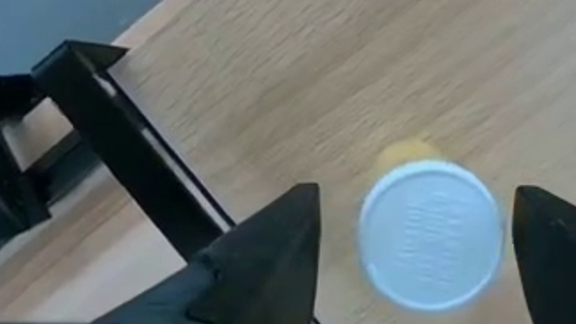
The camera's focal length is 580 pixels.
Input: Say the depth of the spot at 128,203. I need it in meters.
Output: 0.343 m.
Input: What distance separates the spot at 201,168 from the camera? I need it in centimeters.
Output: About 17.0 cm.
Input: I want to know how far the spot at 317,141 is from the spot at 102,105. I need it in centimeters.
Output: The distance is about 5.7 cm.
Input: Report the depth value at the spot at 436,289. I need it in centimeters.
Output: Depth: 10.1 cm.
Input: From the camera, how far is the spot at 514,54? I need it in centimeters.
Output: Close to 15.6 cm.
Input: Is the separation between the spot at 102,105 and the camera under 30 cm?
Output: yep
